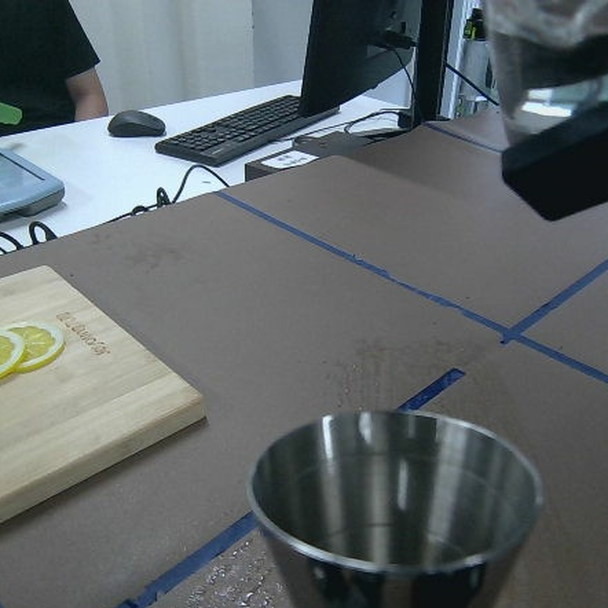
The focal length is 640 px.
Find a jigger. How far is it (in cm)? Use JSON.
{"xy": [394, 512], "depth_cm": 14.1}
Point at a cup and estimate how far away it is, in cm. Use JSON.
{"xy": [605, 54], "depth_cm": 10.9}
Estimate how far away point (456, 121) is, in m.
1.024
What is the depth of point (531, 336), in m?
0.517
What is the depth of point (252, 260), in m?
0.608
